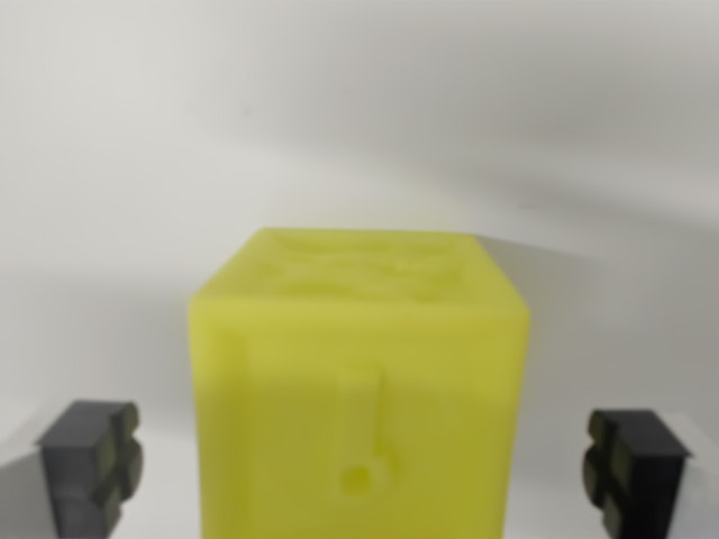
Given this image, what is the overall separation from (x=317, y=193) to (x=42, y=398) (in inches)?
3.56

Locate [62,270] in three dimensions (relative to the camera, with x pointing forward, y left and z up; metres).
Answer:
(0.140, 0.075, 0.000)

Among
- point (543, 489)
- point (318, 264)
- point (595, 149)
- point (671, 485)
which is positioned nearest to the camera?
point (671, 485)

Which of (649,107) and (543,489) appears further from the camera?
(543,489)

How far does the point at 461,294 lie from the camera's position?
0.101 meters

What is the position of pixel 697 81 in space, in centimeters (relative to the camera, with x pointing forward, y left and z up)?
(13.0, -7.4, 4.3)

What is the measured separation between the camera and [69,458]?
0.088m

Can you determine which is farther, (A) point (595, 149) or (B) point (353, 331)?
(A) point (595, 149)

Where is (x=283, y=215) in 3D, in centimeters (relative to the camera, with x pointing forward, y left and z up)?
(13.7, 2.1, 1.4)

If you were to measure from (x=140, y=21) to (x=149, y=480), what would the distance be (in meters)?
0.117

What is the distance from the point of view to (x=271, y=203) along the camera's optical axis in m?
0.137

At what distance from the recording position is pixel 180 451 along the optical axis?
155mm

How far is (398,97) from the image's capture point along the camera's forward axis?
13.0cm

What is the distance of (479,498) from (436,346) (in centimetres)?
3.0

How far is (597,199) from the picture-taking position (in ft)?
0.449

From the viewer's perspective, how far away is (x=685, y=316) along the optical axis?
0.145 meters

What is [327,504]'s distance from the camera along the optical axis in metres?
0.103

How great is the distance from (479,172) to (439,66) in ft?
0.084

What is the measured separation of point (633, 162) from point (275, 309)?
0.093m

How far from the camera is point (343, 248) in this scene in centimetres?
12.4

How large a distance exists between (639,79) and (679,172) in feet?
0.079

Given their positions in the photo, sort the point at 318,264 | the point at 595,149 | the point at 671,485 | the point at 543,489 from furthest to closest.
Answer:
the point at 543,489, the point at 595,149, the point at 318,264, the point at 671,485

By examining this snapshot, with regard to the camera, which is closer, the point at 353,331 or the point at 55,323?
the point at 353,331
